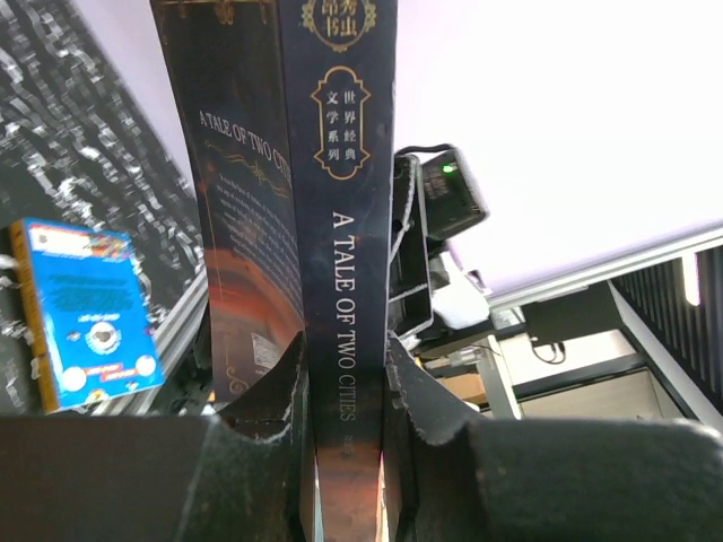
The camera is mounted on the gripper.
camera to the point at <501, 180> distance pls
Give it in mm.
About 801 mm from the camera.
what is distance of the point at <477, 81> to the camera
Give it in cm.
Maybe 71.4 cm.
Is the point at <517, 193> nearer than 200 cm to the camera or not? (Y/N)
Y
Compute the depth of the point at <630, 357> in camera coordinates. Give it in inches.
Depth: 164.4 in.
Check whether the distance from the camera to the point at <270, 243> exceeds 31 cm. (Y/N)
N
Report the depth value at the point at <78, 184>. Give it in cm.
Approximately 55.2 cm.
